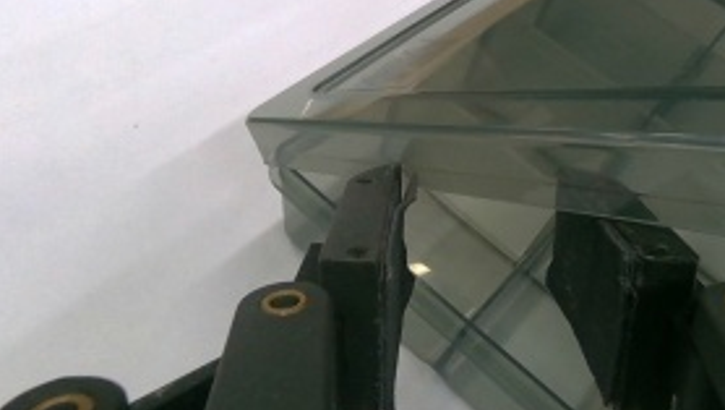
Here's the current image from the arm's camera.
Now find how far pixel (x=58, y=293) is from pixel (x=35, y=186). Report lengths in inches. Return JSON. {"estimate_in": 1.5}
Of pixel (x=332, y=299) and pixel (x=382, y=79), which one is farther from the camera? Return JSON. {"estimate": "pixel (x=382, y=79)"}
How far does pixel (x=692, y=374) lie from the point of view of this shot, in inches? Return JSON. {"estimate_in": 2.8}
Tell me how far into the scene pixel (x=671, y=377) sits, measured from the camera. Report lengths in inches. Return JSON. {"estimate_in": 3.0}
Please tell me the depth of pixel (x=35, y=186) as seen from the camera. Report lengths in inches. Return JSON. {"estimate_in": 7.2}
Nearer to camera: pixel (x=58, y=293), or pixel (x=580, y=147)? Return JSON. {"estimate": "pixel (x=580, y=147)"}
